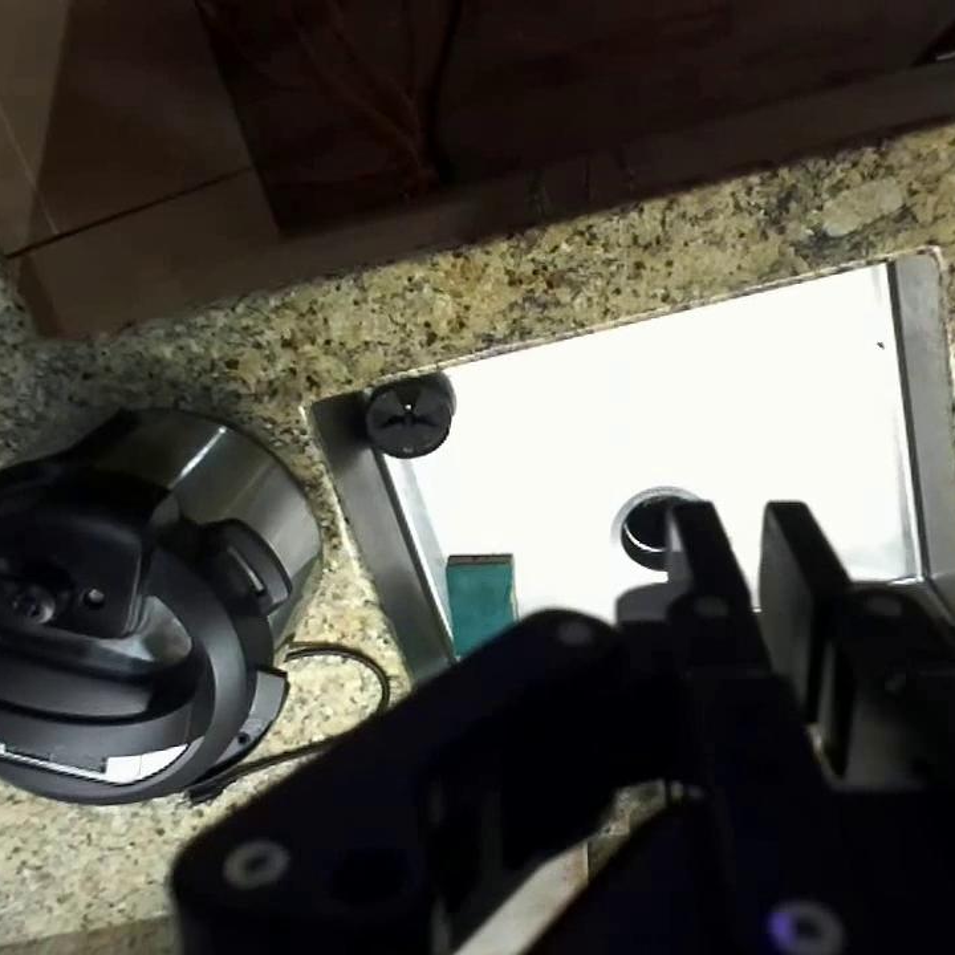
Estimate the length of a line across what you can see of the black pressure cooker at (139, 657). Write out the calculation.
Actual span ≈ 24.1 cm
Edge pixels: (42, 456), (198, 780)
Apparent span = √((198 - 42)² + (780 - 456)²) = 360 px
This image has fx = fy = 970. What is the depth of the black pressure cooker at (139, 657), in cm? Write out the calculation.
Distance = focal length · actual span / apparent span = 970 · 24.1 / 360 = 64.9 cm
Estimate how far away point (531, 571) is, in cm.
104.8
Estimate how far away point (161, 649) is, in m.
0.625
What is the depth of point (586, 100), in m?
1.446
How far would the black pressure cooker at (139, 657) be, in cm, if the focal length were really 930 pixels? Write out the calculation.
Distance = focal length · actual span / apparent span = 930 · 24.1 / 360 = 62.3 cm
